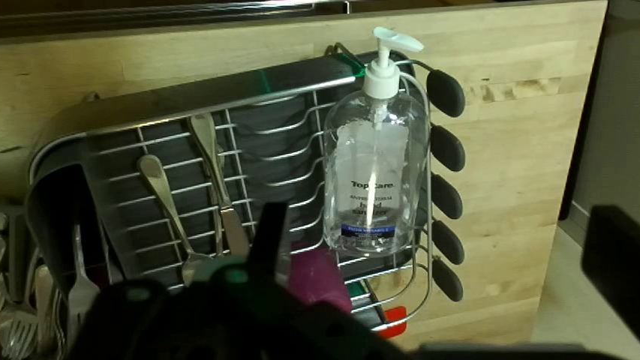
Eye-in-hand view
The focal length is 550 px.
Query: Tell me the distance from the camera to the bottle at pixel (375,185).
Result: Approx. 518 millimeters.
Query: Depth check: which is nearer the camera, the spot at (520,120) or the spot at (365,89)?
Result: The spot at (365,89).
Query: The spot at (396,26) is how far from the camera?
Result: Approx. 588 millimeters.
